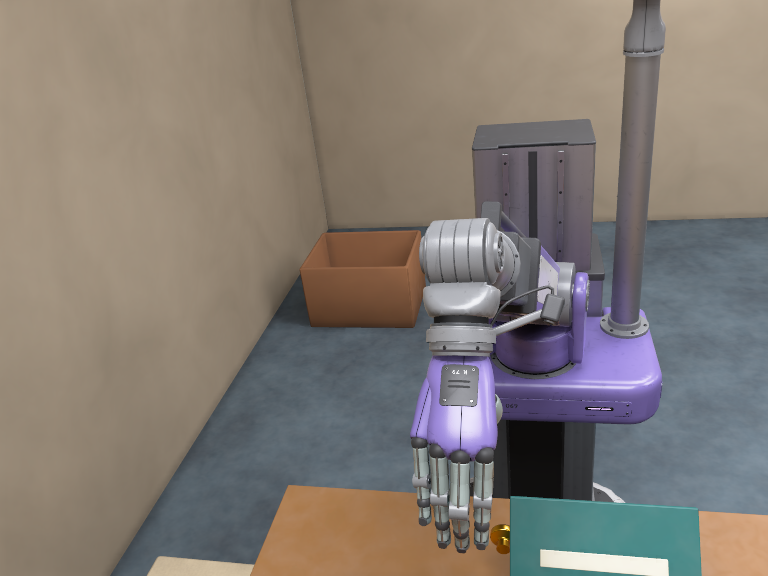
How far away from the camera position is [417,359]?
2.697 metres

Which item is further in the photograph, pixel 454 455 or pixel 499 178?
pixel 499 178

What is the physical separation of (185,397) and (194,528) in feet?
1.567

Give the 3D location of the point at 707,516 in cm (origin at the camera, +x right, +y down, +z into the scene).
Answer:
(46.5, 32.8, 95.4)

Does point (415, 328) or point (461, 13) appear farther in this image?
point (461, 13)

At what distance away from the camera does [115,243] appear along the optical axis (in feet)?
6.418

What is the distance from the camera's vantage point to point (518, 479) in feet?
5.194

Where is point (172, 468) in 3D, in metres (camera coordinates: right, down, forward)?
(-0.718, 0.613, 2.256)

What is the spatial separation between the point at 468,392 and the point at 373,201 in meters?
3.301

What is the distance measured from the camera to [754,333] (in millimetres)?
2593

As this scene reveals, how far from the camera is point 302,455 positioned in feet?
7.468

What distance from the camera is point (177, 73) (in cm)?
230.3

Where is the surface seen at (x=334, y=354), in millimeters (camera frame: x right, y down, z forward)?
(-208, 280, 2797)

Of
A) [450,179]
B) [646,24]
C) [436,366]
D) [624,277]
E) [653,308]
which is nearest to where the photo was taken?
[436,366]

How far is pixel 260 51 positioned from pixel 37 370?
188.7 centimetres

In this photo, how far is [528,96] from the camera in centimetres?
338.7

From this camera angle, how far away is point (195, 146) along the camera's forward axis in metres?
2.423

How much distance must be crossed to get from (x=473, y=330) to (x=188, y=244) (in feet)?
6.367

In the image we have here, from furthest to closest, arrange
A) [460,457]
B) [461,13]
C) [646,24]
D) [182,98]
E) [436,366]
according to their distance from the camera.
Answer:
[461,13]
[182,98]
[646,24]
[436,366]
[460,457]

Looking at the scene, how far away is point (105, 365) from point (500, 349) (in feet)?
4.053

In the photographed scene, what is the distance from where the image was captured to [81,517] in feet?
5.915

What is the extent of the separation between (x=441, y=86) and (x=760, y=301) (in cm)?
181.3
